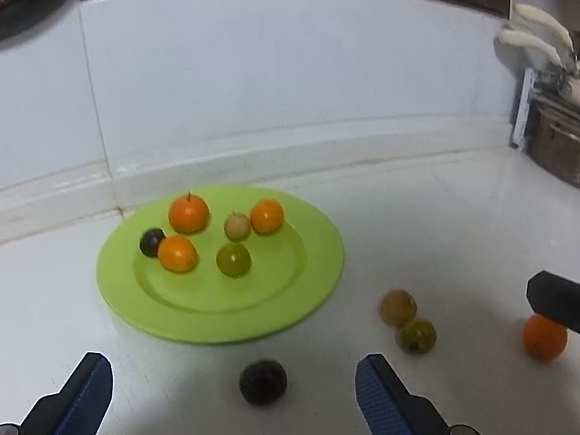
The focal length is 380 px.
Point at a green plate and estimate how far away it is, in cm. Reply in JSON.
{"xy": [300, 297], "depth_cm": 28.5}
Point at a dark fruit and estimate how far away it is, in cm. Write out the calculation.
Pixel: (263, 381)
Edges: (240, 392), (286, 373)
Size in the image = sqrt((286 - 240)**2 + (392 - 373)**2) = 50 px
Real size ~ 3.1 cm
Distance from the camera = focal length * real size / size in the image = 380 * 3.1 / 50 = 23.6 cm
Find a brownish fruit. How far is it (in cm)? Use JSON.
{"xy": [397, 307], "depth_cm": 26.2}
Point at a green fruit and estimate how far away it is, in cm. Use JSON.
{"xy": [416, 335], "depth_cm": 23.8}
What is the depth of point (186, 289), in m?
0.32
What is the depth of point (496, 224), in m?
0.38
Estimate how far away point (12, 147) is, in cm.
36.3
